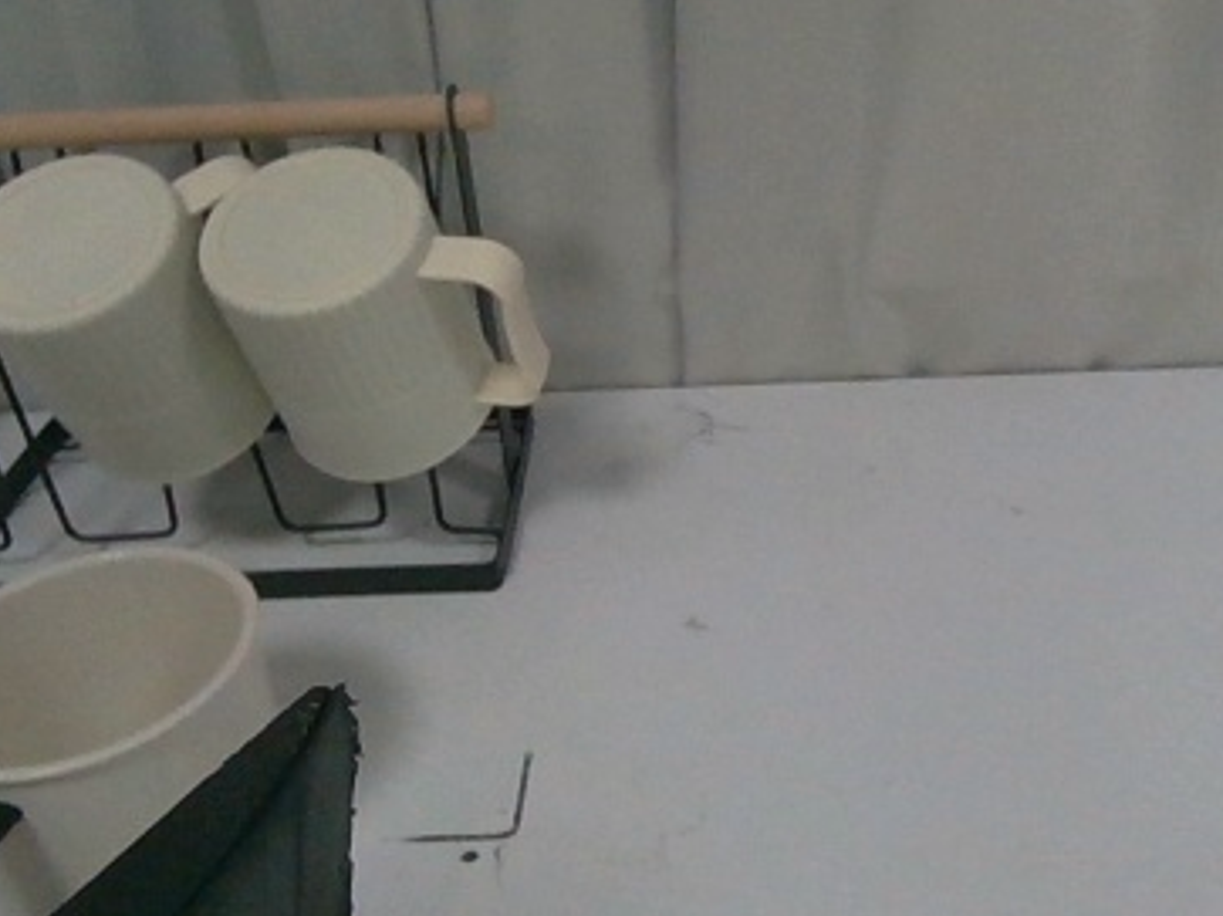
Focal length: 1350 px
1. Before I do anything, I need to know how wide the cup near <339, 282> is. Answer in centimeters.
It measures about 8.6cm.
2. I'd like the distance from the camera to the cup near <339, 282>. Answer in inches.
Roughly 16.8in.
